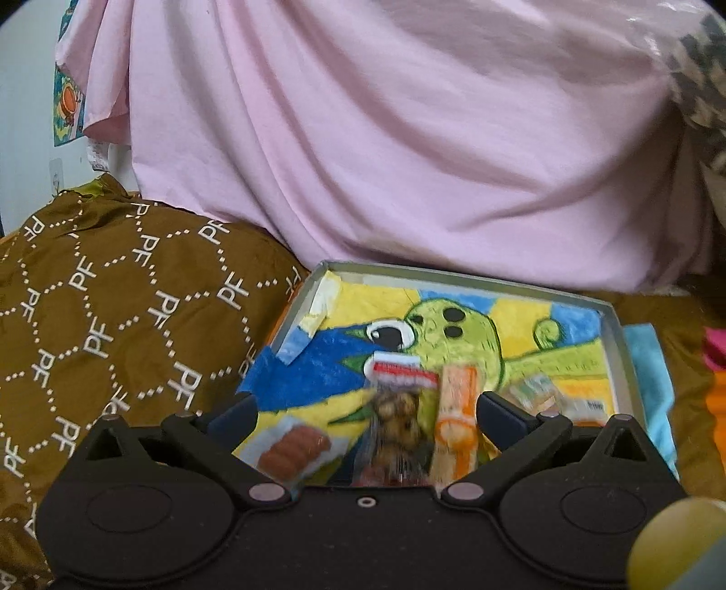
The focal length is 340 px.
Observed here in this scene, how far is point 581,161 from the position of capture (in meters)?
0.317

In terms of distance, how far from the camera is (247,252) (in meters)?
0.328

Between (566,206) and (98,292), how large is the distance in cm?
53.3

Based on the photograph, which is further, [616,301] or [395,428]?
[616,301]

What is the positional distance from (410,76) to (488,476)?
1.289ft

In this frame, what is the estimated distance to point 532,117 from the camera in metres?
0.317

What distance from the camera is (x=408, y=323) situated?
14.44 inches

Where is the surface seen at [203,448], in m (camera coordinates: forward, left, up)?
(0.077, 0.043, -0.036)

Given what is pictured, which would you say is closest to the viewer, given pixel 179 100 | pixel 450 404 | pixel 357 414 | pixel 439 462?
pixel 439 462

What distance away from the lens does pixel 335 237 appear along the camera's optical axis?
39.8 cm

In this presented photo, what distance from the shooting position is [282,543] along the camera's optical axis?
0.154ft

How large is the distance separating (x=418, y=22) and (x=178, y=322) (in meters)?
0.409

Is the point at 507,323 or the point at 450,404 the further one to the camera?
the point at 507,323

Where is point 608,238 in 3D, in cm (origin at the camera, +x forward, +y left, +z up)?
(35.3, -31.4, 9.7)

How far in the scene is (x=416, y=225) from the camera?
0.368 metres

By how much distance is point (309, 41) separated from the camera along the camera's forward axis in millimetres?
311

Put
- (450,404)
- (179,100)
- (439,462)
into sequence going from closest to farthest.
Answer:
(439,462) → (450,404) → (179,100)

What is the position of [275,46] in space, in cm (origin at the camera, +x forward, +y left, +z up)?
(30.6, 11.2, 32.2)

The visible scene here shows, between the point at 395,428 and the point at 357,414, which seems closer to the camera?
the point at 395,428

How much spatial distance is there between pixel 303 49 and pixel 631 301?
1.675ft

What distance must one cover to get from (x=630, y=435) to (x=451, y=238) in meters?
0.328

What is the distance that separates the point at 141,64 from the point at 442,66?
0.397 m

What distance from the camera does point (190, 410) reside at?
9.90 inches
